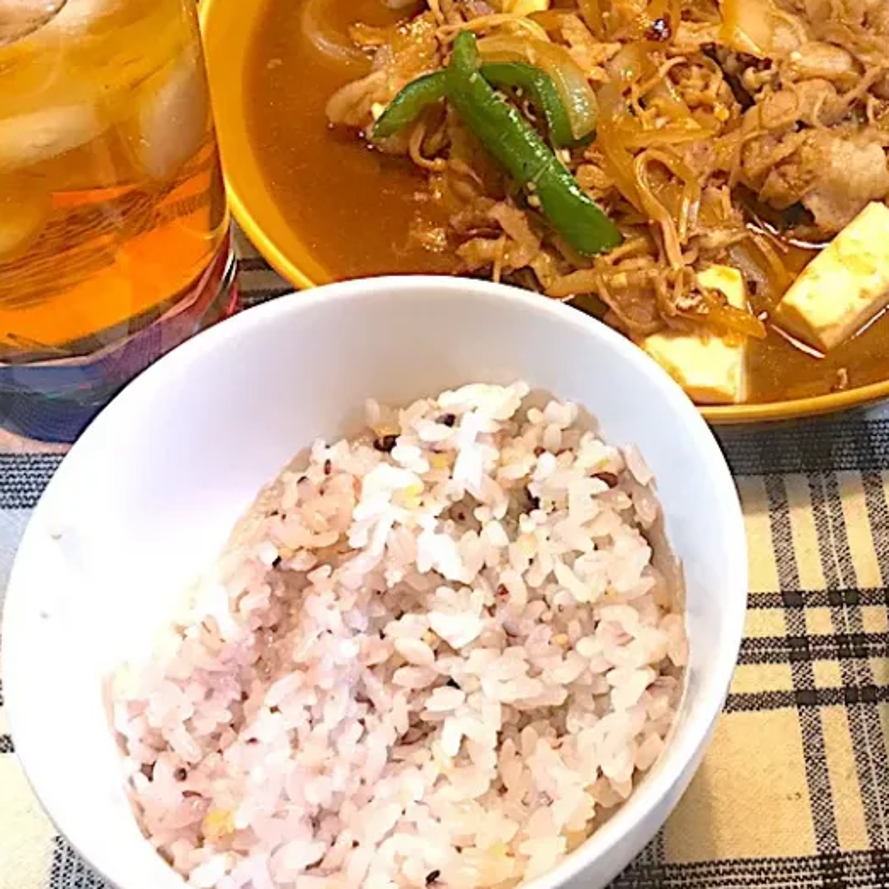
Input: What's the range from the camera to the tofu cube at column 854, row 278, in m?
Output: 0.479 metres.
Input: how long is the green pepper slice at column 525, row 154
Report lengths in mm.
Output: 62 millimetres.
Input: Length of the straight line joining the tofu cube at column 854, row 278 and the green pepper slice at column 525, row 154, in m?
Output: 0.084 metres.
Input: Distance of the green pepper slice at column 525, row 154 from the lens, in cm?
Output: 49.7 centimetres.
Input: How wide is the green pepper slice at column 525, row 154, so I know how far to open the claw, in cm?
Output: 1.1 centimetres.
